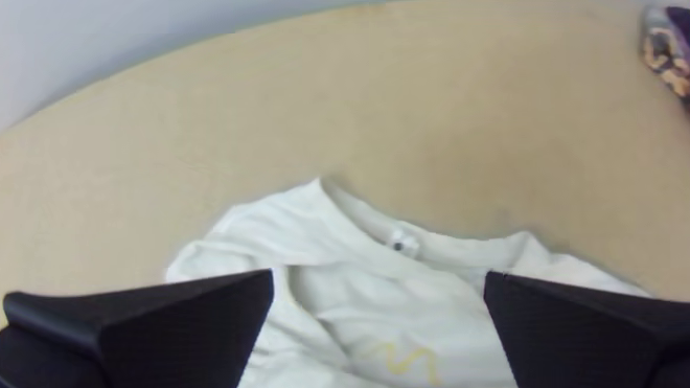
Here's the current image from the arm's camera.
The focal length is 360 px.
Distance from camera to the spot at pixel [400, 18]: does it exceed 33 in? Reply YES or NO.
NO.

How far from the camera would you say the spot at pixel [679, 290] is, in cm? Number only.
23.1

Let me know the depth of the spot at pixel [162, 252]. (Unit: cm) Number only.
28.0

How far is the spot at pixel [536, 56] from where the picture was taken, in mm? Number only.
338

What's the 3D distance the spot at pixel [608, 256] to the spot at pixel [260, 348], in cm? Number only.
30.1

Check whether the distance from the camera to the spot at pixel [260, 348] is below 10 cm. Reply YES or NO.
NO.

